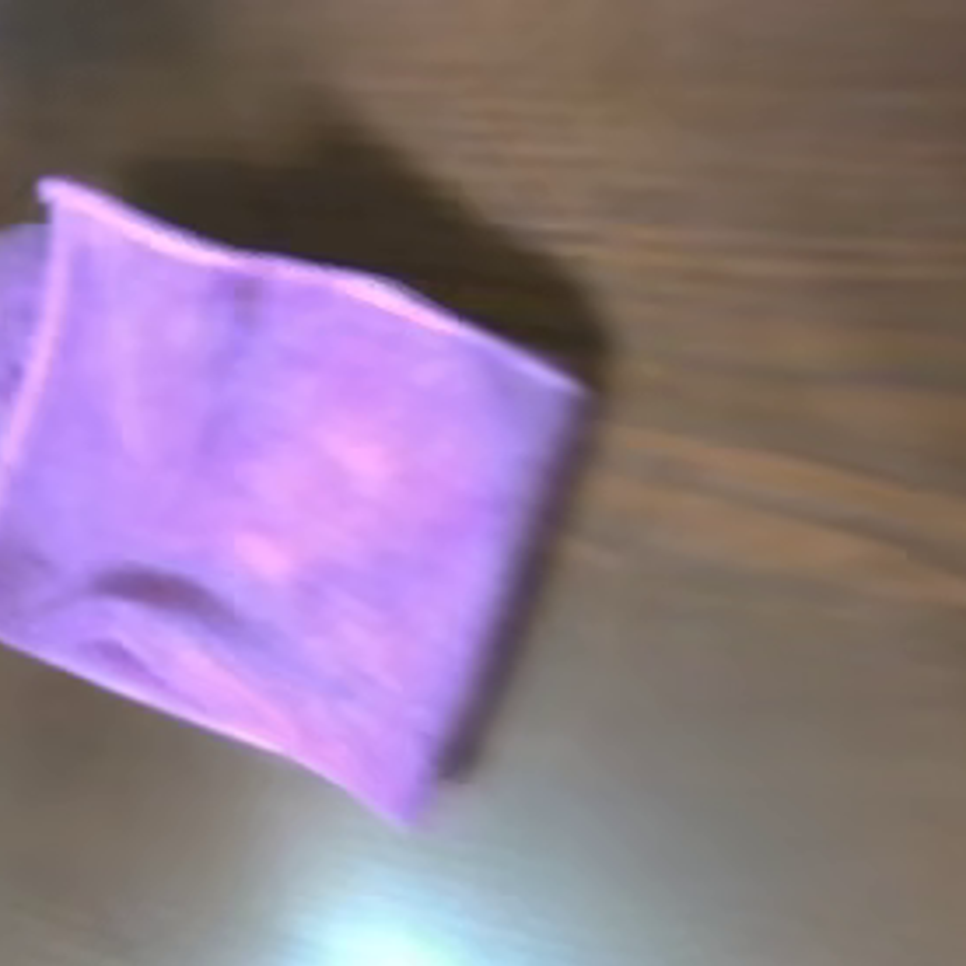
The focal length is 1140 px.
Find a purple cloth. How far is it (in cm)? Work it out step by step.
Location: (260, 449)
Edges: (111, 686), (301, 265)
Apparent span = √((301 - 111)² + (686 - 265)²) = 462 px
Actual span ≈ 12.1 cm
Depth = focal length · actual span / apparent span = 1140 · 12.1 / 462 = 29.9 cm
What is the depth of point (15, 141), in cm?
35.7
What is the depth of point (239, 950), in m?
0.320
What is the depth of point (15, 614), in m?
0.309
